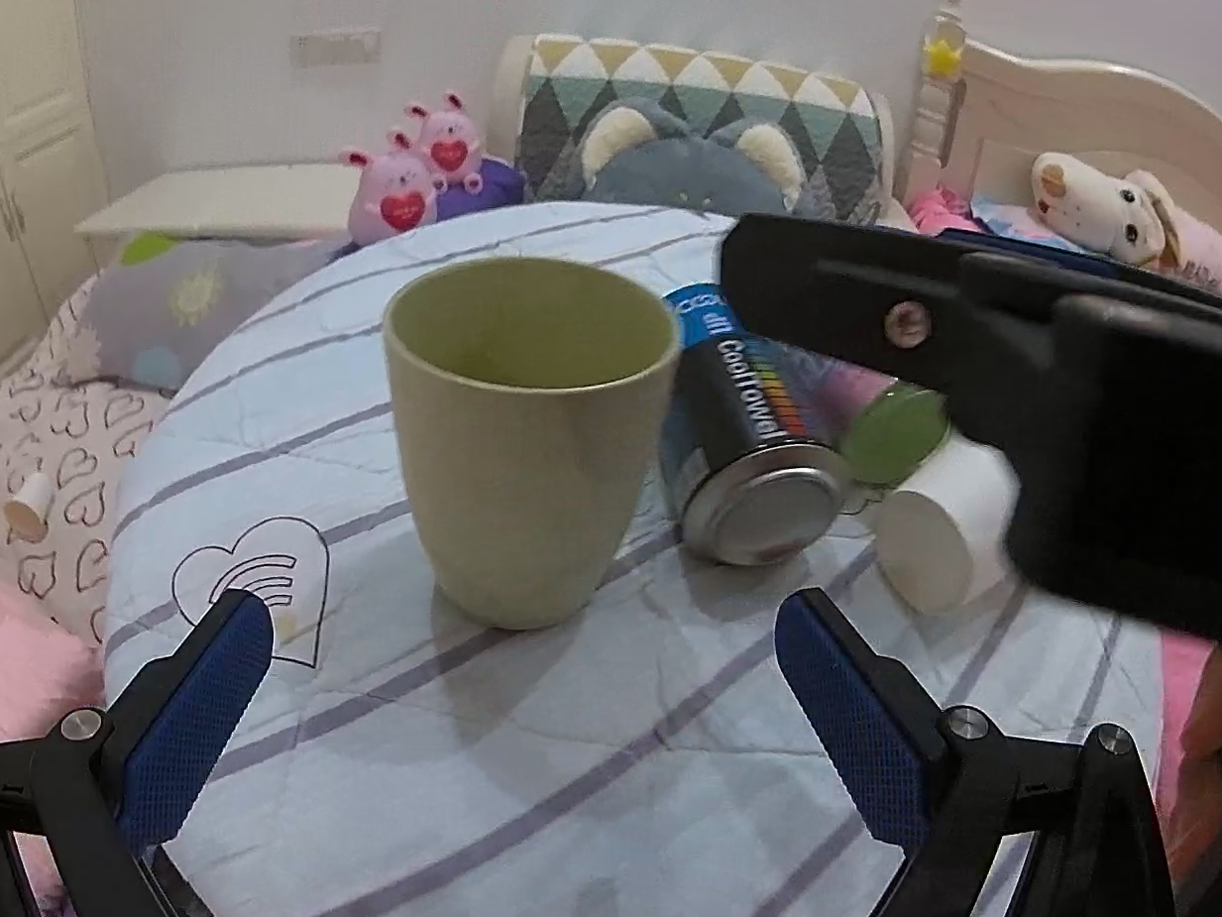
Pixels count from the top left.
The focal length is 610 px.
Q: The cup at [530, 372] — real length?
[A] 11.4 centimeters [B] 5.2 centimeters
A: [A]
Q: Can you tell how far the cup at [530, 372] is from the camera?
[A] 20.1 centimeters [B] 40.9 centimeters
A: [A]
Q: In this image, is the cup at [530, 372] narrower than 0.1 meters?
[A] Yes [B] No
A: [A]
